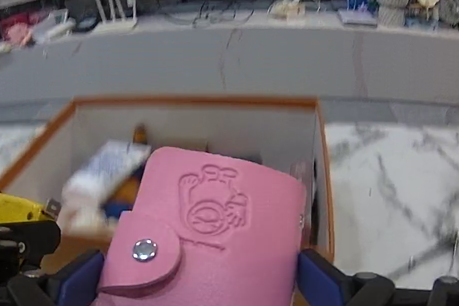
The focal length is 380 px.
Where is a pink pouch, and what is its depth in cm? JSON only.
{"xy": [214, 288], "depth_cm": 11.3}
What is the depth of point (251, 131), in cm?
42.4
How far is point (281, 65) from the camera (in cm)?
146.8
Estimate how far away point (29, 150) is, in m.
0.367
